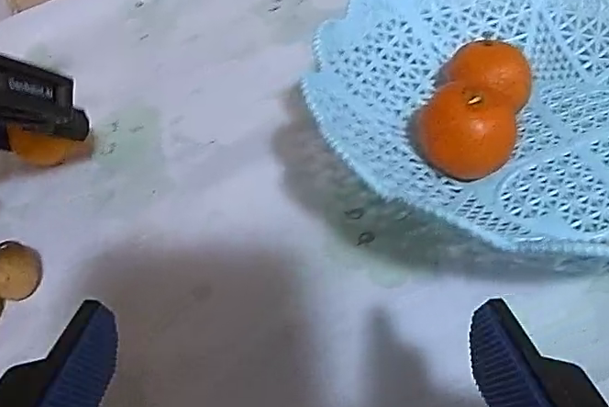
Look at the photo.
is the orange at (465,130) thinner than 8 cm across
Reply YES or NO.

YES

